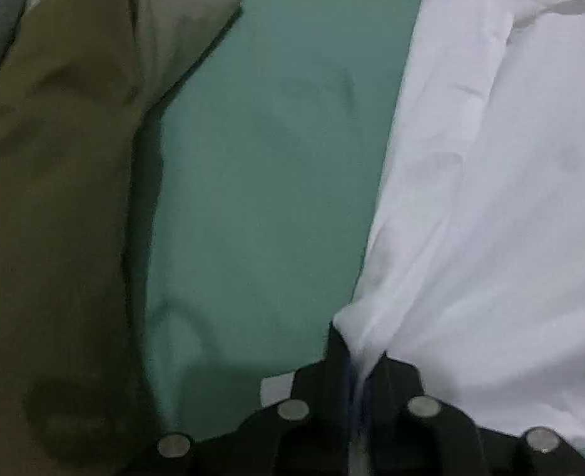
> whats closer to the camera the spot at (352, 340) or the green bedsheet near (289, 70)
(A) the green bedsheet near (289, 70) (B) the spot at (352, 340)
(B)
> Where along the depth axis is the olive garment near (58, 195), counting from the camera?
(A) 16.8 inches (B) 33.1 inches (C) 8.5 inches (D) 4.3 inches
(D)
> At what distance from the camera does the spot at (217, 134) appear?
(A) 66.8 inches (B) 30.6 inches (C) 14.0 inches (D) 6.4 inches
(D)
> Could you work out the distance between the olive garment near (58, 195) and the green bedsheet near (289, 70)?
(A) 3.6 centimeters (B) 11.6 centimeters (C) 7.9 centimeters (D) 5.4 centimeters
(B)
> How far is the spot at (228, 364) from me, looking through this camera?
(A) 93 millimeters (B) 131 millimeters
(B)
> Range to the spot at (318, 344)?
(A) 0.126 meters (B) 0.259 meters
(A)
